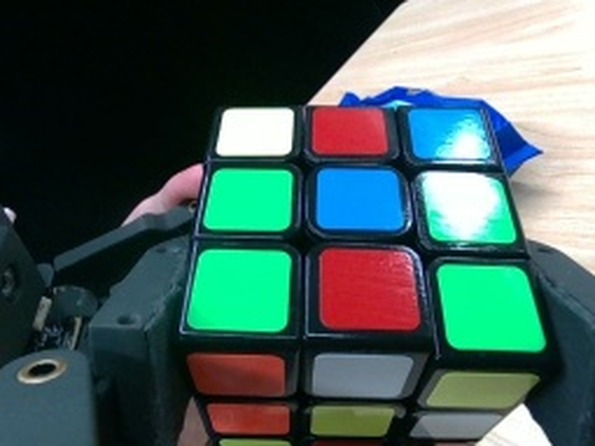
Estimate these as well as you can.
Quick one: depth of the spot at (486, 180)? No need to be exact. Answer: 93 millimetres
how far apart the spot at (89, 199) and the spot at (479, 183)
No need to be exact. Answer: 1092 millimetres
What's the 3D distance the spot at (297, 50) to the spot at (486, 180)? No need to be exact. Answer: 1233 millimetres
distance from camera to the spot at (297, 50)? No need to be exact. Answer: 1254 millimetres
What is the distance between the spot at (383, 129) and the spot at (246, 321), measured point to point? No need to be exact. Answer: 51 millimetres
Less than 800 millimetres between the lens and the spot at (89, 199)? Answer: No
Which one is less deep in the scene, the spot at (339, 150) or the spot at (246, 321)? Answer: The spot at (246, 321)
